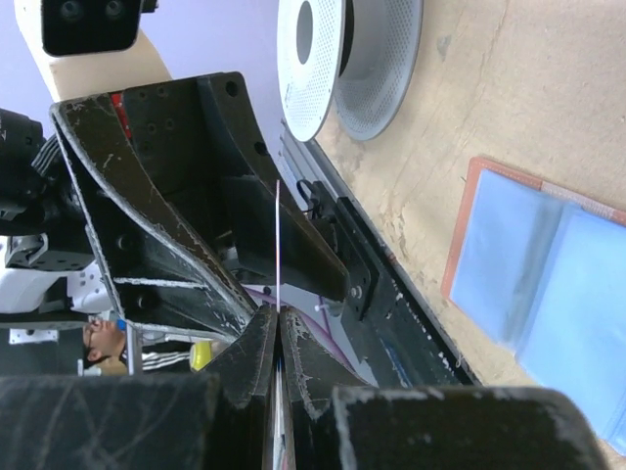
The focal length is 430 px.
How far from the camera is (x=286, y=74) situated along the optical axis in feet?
1.508

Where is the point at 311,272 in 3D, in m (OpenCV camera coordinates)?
(-0.001, 0.017, 0.188)

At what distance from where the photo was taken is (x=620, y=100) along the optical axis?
193 millimetres

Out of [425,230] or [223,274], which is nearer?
[223,274]

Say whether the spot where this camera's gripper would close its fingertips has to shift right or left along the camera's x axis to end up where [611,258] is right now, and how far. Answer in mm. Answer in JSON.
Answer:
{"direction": "right", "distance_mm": 144}

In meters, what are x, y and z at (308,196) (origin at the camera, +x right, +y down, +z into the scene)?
(-0.007, -0.054, 0.601)

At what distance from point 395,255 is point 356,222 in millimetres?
85

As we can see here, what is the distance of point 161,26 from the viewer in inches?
22.70

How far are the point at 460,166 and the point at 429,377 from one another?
6.71 inches

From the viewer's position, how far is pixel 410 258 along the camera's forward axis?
14.73 inches

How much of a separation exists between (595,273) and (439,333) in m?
0.158

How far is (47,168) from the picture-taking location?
0.748 feet

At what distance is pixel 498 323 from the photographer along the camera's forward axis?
262 mm

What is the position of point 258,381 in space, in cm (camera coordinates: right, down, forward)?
(-1.0, 2.7, 7.7)

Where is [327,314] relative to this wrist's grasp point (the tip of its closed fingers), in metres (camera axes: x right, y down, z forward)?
(0.029, 0.078, 0.422)

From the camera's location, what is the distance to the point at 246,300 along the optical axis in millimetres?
154

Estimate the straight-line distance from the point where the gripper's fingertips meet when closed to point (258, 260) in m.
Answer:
0.067

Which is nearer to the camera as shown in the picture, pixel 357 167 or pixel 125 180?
pixel 125 180

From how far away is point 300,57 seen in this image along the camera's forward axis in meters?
0.419

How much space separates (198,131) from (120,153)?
50 mm

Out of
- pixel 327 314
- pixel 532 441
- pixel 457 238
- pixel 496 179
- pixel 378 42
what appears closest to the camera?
pixel 532 441

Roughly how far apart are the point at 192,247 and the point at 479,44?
226 mm

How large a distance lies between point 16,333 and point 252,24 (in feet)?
3.531

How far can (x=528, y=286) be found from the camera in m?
0.239

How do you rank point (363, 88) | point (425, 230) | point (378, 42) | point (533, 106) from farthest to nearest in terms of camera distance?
point (363, 88) > point (378, 42) > point (425, 230) > point (533, 106)

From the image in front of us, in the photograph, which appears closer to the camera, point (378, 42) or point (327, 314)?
point (378, 42)

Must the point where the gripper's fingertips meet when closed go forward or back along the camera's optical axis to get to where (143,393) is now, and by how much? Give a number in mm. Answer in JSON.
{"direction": "back", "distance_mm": 116}
